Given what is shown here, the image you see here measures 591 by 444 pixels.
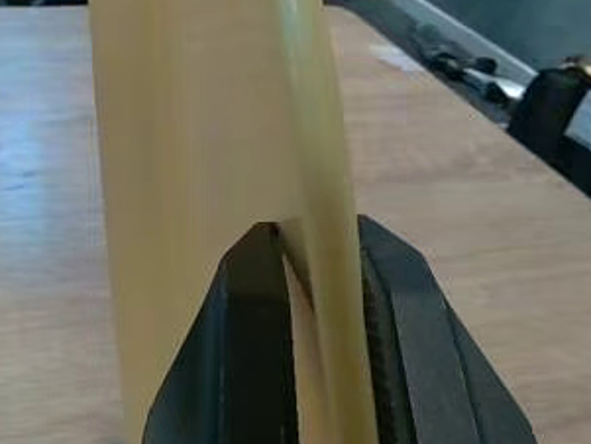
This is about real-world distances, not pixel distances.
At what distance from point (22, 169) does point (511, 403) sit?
386 mm

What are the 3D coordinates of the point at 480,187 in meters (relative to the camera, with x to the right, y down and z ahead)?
(0.103, -0.021, 0.459)

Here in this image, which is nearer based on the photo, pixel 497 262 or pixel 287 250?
pixel 287 250

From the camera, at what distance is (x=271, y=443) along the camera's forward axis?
0.232 ft

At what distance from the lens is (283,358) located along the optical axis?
0.252 ft

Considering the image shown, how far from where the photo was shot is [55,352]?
1.012ft

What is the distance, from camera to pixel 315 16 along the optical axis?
77 mm

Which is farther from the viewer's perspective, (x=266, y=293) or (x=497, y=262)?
(x=497, y=262)

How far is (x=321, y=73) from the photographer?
0.078 m

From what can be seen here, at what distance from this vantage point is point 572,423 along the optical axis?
31.9 centimetres

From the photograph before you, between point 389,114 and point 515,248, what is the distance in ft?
0.508

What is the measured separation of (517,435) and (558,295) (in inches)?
12.88

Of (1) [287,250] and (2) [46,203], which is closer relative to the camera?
(1) [287,250]

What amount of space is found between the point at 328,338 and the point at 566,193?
1.369 ft

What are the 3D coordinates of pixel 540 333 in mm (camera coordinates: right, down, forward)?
(105, 47, 361)

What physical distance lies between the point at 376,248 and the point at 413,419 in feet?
0.067

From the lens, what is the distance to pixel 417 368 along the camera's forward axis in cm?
7.6

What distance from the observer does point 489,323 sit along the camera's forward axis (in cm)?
36.4

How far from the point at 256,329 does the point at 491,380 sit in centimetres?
2.3

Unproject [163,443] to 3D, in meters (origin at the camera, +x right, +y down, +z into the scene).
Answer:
(-0.012, 0.020, 0.073)

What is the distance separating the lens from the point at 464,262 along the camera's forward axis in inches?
15.70
